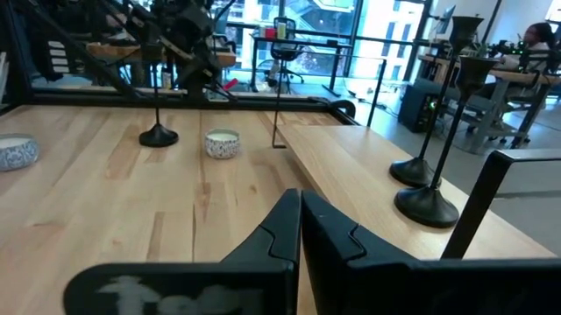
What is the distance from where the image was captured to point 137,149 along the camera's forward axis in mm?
487

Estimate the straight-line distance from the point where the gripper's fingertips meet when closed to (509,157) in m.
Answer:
0.107

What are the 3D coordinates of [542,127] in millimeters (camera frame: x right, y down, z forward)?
(3517, -397, 3769)

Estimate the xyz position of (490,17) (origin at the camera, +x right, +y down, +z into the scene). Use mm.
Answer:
(2844, -1875, 3793)

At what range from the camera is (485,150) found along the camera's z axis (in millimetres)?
3199

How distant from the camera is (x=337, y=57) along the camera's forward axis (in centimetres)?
416.2

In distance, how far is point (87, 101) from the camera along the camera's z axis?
2.135 feet

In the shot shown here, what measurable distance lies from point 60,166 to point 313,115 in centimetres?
55.8

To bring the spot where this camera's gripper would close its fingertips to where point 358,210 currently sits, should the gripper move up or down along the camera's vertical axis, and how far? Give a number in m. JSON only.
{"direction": "down", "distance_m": 0.041}

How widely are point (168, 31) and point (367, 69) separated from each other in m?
4.269

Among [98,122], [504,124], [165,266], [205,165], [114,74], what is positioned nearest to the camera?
[165,266]

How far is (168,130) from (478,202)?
49.9 centimetres

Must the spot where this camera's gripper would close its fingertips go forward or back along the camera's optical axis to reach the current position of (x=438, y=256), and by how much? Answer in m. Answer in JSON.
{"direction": "forward", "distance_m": 0.157}

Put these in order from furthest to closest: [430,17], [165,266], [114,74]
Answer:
[430,17] → [114,74] → [165,266]

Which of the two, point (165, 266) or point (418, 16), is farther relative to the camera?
point (418, 16)

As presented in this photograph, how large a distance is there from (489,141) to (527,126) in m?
0.399

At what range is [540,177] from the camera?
262.6cm

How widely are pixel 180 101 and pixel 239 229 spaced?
0.475 metres

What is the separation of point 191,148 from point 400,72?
4644 millimetres

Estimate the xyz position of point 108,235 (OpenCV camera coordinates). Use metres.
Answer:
(-0.183, 0.085, 0.303)

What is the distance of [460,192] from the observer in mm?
377

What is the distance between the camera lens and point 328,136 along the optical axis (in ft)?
1.694

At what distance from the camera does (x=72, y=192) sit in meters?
0.361

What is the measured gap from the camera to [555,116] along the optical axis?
432.4 centimetres

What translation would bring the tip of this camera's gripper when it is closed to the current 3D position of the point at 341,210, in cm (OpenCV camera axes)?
(5.8, 4.1, 20.6)

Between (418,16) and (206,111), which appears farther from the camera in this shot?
(418,16)

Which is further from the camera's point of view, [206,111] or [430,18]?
[430,18]
